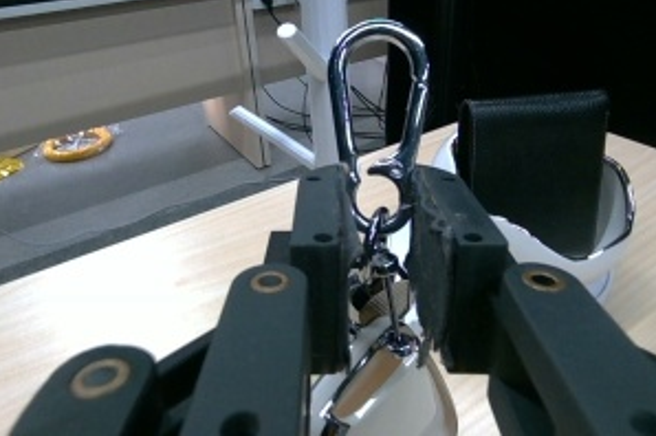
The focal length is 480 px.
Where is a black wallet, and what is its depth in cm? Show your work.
Pixel: (529, 155)
Opposite edges: (456, 161), (602, 175)
Size in the image = √((602 − 456)² + (175 − 161)²) = 147 px
Actual size ≈ 9.8 cm
Depth = focal length × actual size ÷ size in the image = 480 × 9.8 ÷ 147 = 32.0 cm
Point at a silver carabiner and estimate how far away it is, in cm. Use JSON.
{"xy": [395, 166], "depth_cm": 12.6}
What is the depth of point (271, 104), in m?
1.939
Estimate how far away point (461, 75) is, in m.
1.472
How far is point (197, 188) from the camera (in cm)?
165.8
